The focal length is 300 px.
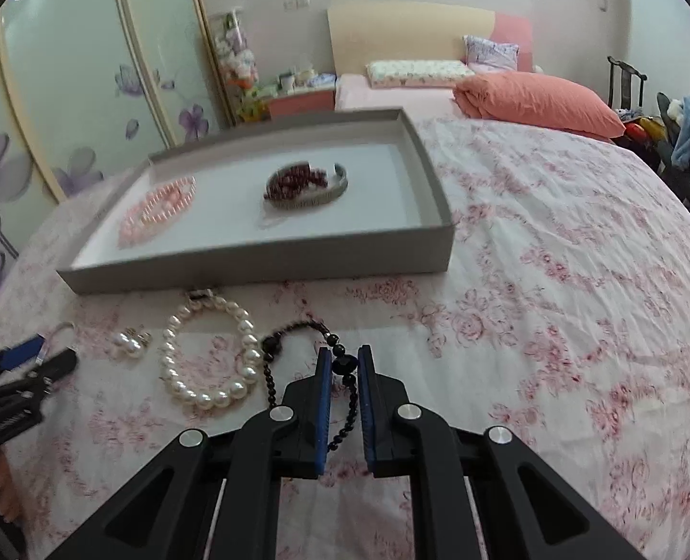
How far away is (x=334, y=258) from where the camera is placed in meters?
0.153

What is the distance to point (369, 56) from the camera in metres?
1.580

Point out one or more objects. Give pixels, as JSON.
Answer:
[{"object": "white pearl bracelet", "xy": [209, 354]}]

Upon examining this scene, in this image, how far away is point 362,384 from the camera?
9.4 cm

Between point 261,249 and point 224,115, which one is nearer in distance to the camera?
point 261,249

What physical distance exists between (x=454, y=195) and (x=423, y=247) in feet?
0.302

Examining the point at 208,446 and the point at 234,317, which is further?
the point at 234,317

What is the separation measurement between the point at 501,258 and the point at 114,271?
263 mm

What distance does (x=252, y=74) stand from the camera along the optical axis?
1608 millimetres

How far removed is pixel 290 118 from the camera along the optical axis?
0.284m

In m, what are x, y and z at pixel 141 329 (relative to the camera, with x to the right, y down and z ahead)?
(-0.135, 0.033, 0.162)

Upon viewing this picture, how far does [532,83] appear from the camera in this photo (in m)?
0.782

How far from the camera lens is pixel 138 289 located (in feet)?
0.600

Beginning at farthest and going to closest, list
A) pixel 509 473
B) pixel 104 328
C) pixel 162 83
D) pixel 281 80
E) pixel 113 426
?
1. pixel 281 80
2. pixel 162 83
3. pixel 104 328
4. pixel 113 426
5. pixel 509 473

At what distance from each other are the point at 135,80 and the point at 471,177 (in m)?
1.619

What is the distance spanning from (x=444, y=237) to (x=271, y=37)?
7.359ft

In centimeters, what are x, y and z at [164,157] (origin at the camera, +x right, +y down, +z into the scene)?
(-23.1, -15.8, 30.5)

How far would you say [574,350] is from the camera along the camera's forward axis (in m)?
0.117
